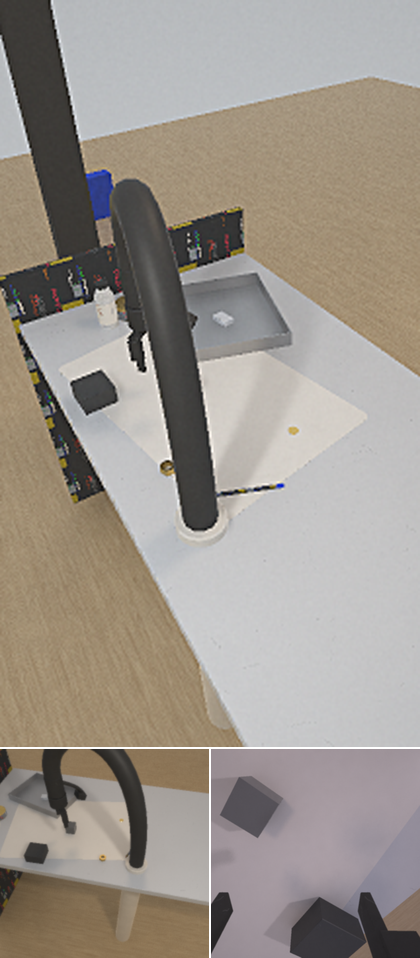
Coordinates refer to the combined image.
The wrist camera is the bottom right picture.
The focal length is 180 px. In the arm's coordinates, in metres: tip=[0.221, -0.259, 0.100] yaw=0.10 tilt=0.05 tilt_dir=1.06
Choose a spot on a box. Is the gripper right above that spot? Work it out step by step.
Box: at (326, 932)
Spot straight below the gripper: (298, 839)
Offset right in the picture ≈ 0.032 m
Offset up in the picture ≈ -0.111 m
Picture right, in the arm's axes = (cos(yaw), sin(yaw)) = (cos(0.10), sin(0.10)) = (0.995, 0.100)
Picture up, in the arm's axes = (-sin(yaw), cos(yaw)) = (-0.100, 0.995)
Move = offset right · picture right + offset up · picture up = 0.032 · (0.995, 0.100) + (-0.111) · (-0.100, 0.995) = (0.043, -0.107) m
Target = tip + move = (0.221, -0.259) + (0.043, -0.107) = (0.264, -0.366) m
Distance to move = √(0.043² + (-0.107)²) = 0.115 m
Lined up (within 0.02 m)? 0.115 ≥ 0.02, so no
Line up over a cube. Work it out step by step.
Cube: at (251, 805)
Spot straight below the gripper: (298, 839)
Offset right in the picture ≈ -0.042 m
Offset up in the picture ≈ 0.048 m
Picture right, in the arm's axes = (cos(yaw), sin(yaw)) = (cos(0.10), sin(0.10)) = (0.995, 0.100)
Picture up, in the arm's axes = (-sin(yaw), cos(yaw)) = (-0.100, 0.995)
Move = offset right · picture right + offset up · picture up = -0.042 · (0.995, 0.100) + 0.048 · (-0.100, 0.995) = (-0.047, 0.044) m
Target = tip + move = (0.221, -0.259) + (-0.047, 0.044) = (0.174, -0.215) m
Distance to move = √((-0.047)² + 0.044²) = 0.064 m
Lined up before moving (within 0.02 m)? 0.064 ≥ 0.02, so no
